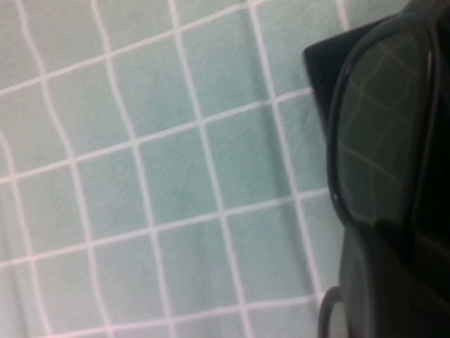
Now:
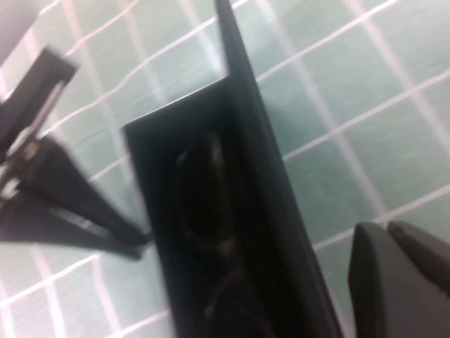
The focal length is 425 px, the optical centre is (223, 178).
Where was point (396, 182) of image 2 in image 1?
out of view
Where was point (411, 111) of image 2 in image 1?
out of view
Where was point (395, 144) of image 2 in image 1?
out of view
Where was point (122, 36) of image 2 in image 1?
out of view
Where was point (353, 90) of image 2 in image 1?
out of view
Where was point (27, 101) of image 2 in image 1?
moved
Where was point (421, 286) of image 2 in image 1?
on the gripper
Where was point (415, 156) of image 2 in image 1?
out of view
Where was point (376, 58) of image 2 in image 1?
out of view
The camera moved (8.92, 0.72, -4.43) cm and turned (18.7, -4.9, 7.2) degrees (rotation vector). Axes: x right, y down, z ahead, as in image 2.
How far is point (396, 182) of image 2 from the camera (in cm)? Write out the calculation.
In image 1: out of view, so can't triangulate
Depth by eye: about 21.8 cm
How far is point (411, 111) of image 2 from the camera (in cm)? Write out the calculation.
In image 1: out of view, so can't triangulate
Depth by eye: about 22.6 cm
